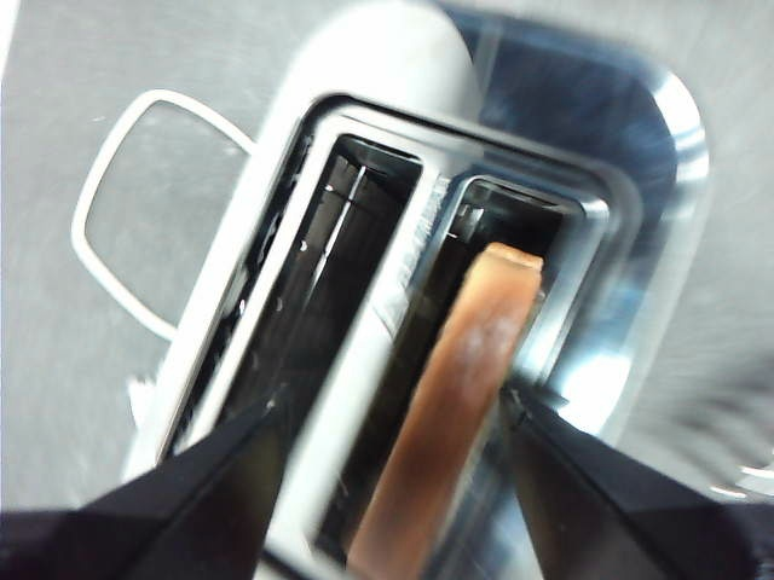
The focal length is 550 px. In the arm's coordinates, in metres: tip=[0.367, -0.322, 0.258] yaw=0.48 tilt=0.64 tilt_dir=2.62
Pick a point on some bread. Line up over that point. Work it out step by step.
Bread: at (467, 399)
Spot straight below the gripper: (435, 416)
Gap right in the image ≈ 0.008 m
Gap up in the image ≈ 0.005 m
Image right, in the arm's axes = (cos(yaw), sin(yaw)) = (cos(0.48), sin(0.48)) = (0.887, 0.462)
Image up, in the arm's axes = (-sin(yaw), cos(yaw)) = (-0.462, 0.887)
Move = gap right × image right + gap up × image up = 0.008 × (0.887, 0.462) + 0.005 × (-0.462, 0.887) = (0.005, 0.008) m
Goal = tip + move = (0.367, -0.322) + (0.005, 0.008) = (0.372, -0.314) m
Length of the move = √(0.005² + 0.008²) = 0.009 m
Lined up before the move (within 0.02 m)? 0.009 < 0.02, so yes
